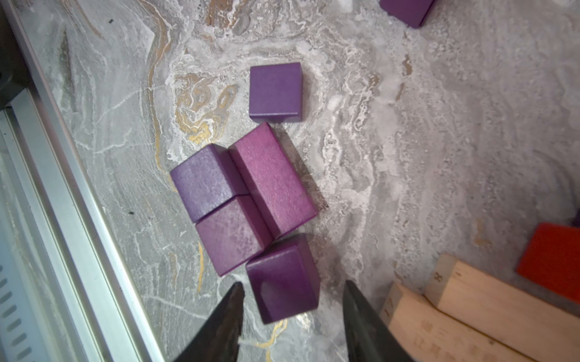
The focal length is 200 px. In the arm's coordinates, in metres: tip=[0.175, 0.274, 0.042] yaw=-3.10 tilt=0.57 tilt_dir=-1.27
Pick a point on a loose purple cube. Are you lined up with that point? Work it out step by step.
Loose purple cube: at (282, 278)
Spot straight below the gripper: (292, 290)
Error right in the image ≈ -0.005 m
Error up in the image ≈ 0.005 m
Image right, in the arm's axes = (cos(yaw), sin(yaw)) = (cos(-3.10), sin(-3.10)) = (-0.999, -0.042)
Image up, in the arm's axes = (-sin(yaw), cos(yaw)) = (0.042, -0.999)
Move = error right × image right + error up × image up = -0.005 × (-0.999, -0.042) + 0.005 × (0.042, -0.999) = (0.005, -0.005) m
Target = tip + move = (0.175, 0.274) + (0.005, -0.005) = (0.180, 0.269) m
Distance to move = √(0.005² + (-0.005)²) = 0.007 m
Lined up (within 0.02 m)? 0.007 < 0.02, so yes
